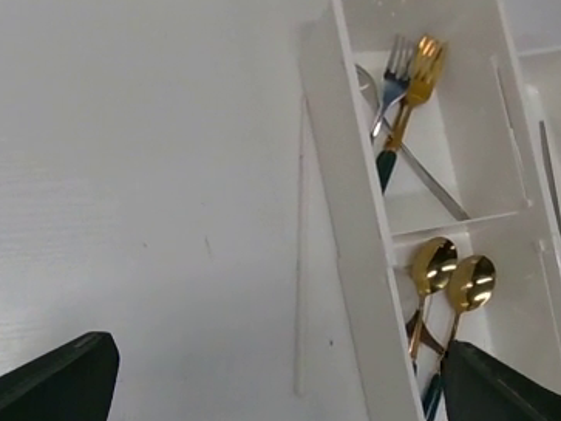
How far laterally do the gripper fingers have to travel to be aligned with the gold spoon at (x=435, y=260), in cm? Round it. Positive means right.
+11
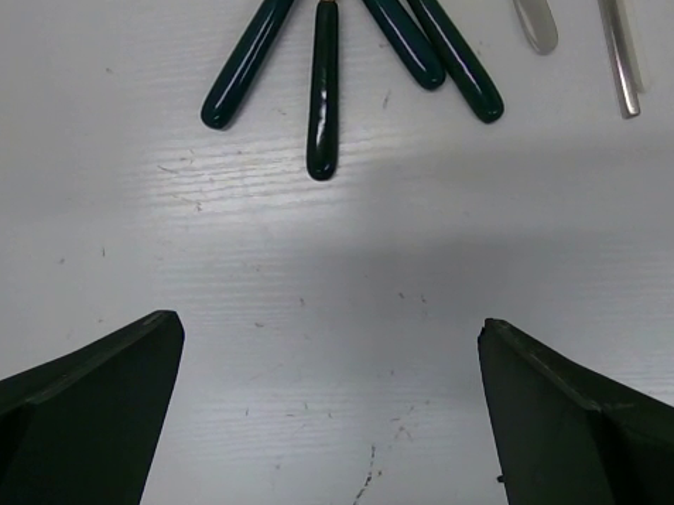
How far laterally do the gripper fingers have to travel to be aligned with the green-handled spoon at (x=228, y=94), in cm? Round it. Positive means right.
-5
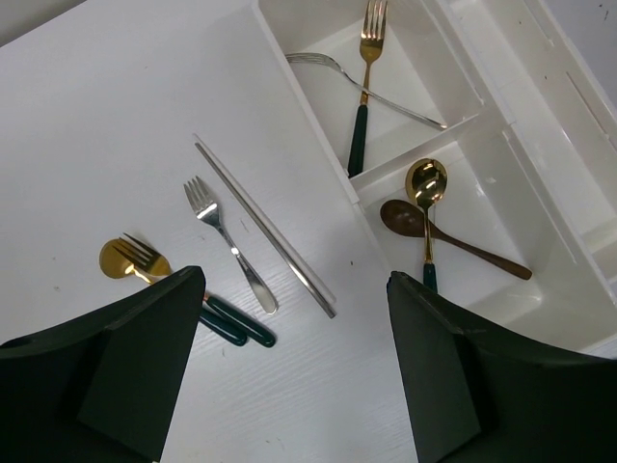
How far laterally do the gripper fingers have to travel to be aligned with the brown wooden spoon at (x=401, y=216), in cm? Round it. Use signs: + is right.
+9
